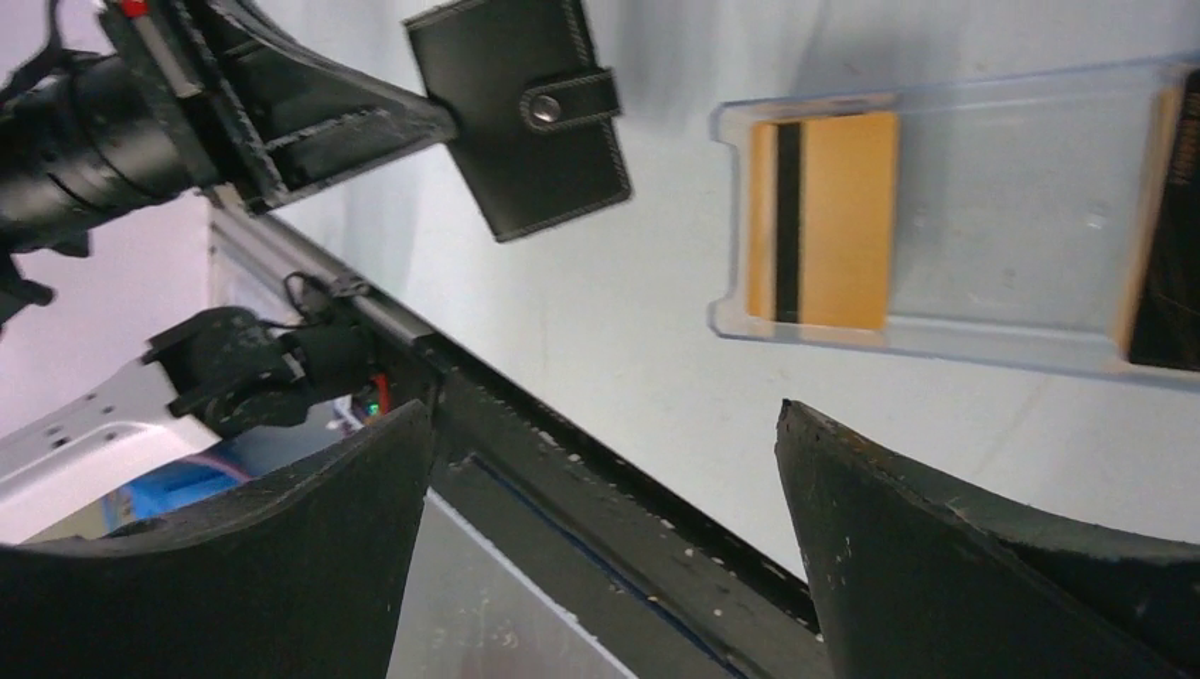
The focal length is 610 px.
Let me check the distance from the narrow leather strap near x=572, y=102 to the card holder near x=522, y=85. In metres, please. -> 0.023 metres
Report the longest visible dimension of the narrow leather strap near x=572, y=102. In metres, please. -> 0.045 metres
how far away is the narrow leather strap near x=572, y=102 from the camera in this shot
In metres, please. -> 0.275 metres
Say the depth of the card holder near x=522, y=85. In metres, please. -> 0.269 metres
